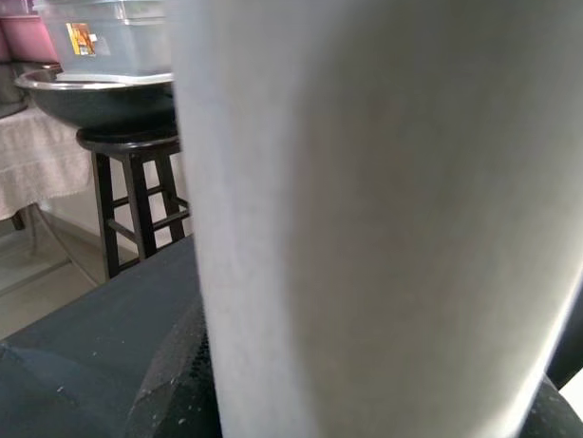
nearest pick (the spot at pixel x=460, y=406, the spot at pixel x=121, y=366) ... The spot at pixel x=460, y=406.
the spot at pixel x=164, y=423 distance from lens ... 0.060 m.
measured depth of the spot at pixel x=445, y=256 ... 0.049 m.
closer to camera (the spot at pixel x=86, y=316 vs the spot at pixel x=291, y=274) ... The spot at pixel x=291, y=274.
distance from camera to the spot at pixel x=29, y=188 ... 0.895 m.
